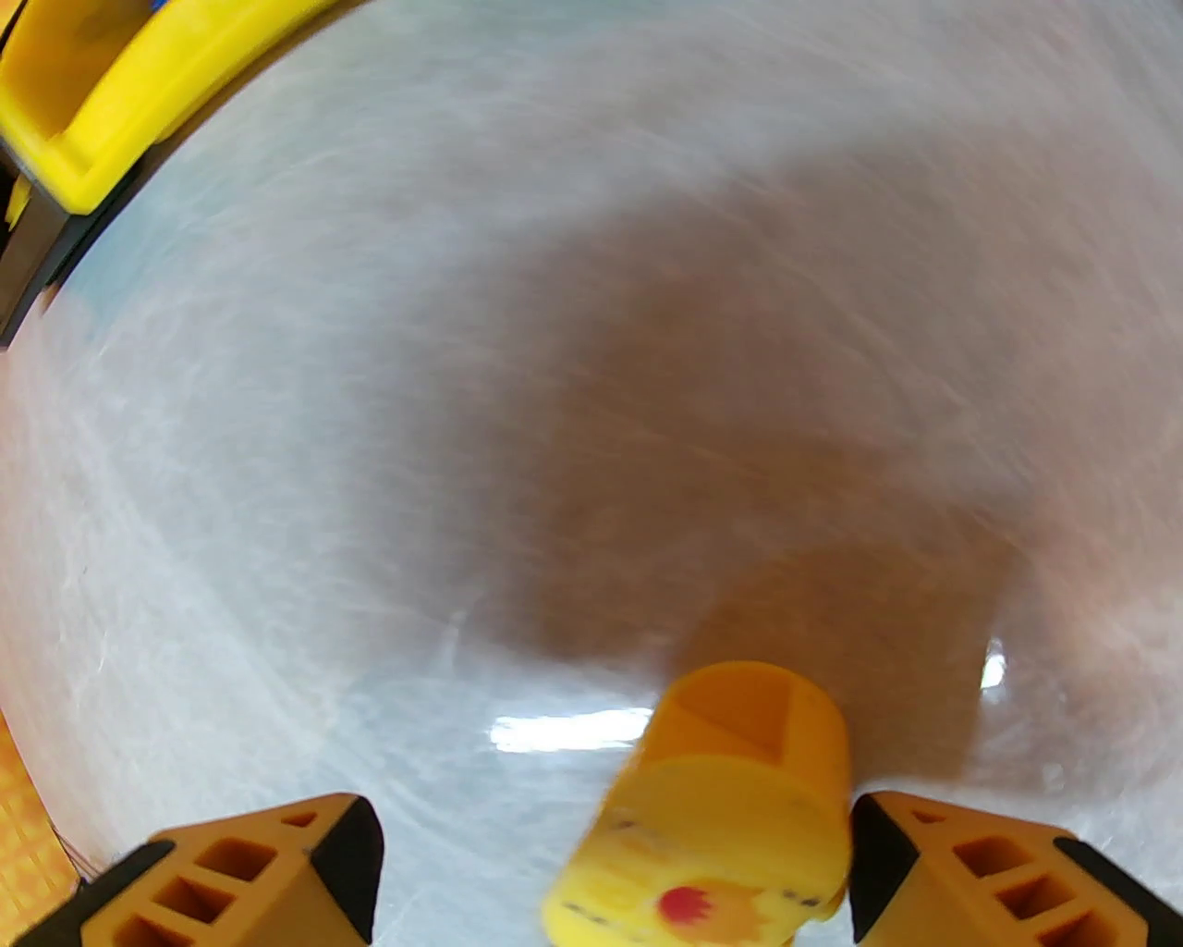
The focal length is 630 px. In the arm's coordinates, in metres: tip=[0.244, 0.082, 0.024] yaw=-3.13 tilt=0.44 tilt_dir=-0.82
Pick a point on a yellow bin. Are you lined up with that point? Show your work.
Yellow bin: at (716, 840)
Going straight down, the gripper lands at: (611, 819)
Offset right in the image ≈ 0.018 m
Offset up in the image ≈ 0.008 m (measured parallel to the ground, though from here the point appears below the landing spot)
Image right, in the arm's axes = (cos(yaw), sin(yaw)) = (cos(-3.13), sin(-3.13)) = (-1.000, -0.012)
Image up, in the arm's axes = (-sin(yaw), cos(yaw)) = (0.012, -1.000)
Move = offset right × image right + offset up × image up = 0.018 × (-1.000, -0.012) + 0.008 × (0.012, -1.000) = (-0.018, -0.008) m
New position = tip + move = (0.244, 0.082) + (-0.018, -0.008) = (0.226, 0.074) m
Length of the move = √((-0.018)² + (-0.008)²) = 0.01970 m
Lined up (within 0.02 m)? 0.01970 < 0.02, so yes
